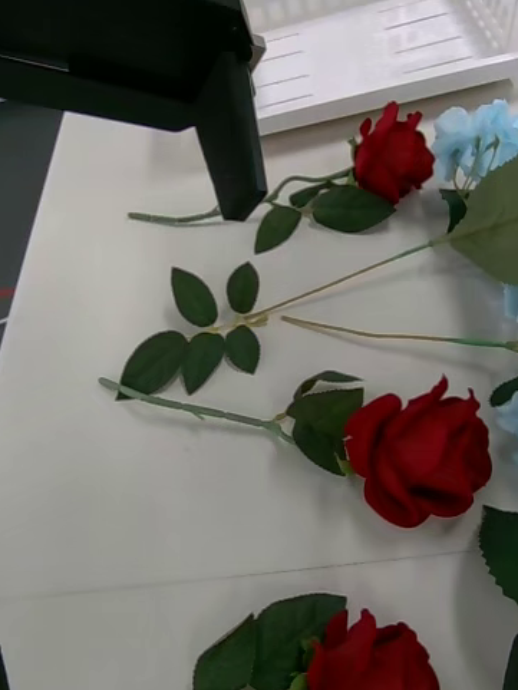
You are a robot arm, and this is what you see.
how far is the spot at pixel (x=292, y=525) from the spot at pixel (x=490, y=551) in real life Best guess: 121 millimetres.
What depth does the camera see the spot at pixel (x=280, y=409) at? It's 425 millimetres away.
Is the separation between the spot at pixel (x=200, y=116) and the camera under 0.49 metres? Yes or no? Yes
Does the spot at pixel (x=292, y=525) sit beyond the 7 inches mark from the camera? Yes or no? Yes
